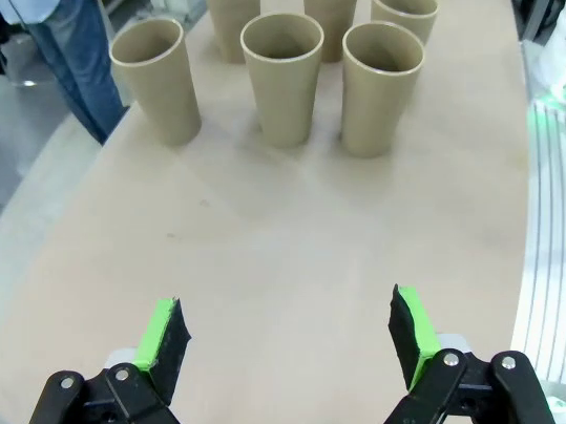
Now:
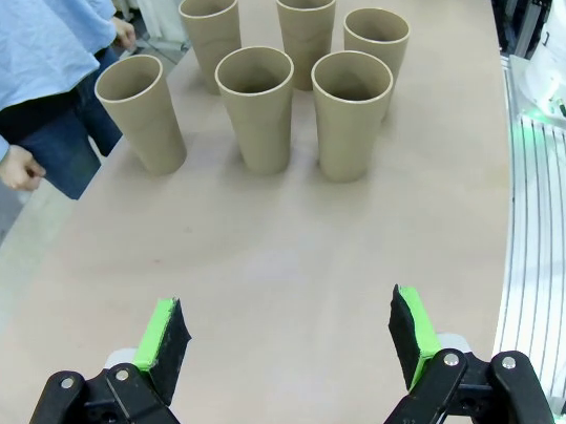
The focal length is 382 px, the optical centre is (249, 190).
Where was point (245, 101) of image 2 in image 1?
[271, 67]
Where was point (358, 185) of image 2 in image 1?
[381, 161]
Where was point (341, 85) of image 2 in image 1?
[371, 56]
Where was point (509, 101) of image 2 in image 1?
[525, 85]
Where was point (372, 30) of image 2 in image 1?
[400, 4]
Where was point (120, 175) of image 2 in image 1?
[131, 145]
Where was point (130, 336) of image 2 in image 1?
[143, 315]
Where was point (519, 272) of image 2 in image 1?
[532, 257]
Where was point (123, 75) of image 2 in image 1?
[141, 37]
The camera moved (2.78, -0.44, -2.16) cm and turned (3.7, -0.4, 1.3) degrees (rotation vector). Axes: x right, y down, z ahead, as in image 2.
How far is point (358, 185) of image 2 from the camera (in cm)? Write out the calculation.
Match in image 1: (381, 161)
Lens distortion: too large to triangulate
Depth ≈ 49.3 cm
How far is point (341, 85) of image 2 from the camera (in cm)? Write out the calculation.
Match in image 1: (371, 56)
Lens distortion: too large to triangulate
Depth ≈ 43.9 cm
